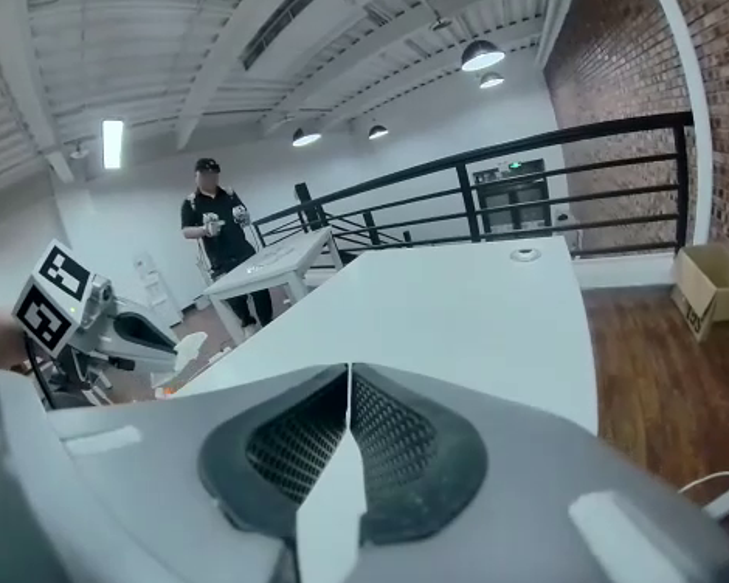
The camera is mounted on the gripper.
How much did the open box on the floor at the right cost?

I can't tell its price from a photo.

how much further back is the spot at 354,143 compared to the spot at 267,337
In centimetres, please. No need to be exact. Answer in a sentence.

The spot at 354,143 is farther by 504 centimetres.

How far into the scene is the spot at 245,362, counting from the camera? In centimetres, please. No need to be exact. Tell me briefly.

Around 44 centimetres.

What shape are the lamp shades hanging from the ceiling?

Dome-shaped

Of the two, the tissue @ 190,344 and the spot at 318,149, which is closest to the camera? Answer in a sentence.

The nearer one is the tissue @ 190,344.

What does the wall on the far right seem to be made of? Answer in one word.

Brick

